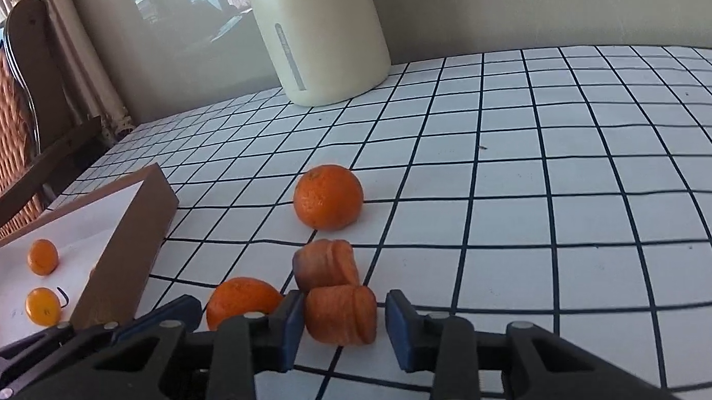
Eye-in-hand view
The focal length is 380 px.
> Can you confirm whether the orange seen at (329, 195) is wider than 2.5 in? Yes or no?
No.
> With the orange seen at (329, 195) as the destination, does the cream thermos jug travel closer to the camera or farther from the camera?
closer
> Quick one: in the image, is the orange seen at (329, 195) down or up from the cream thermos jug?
down
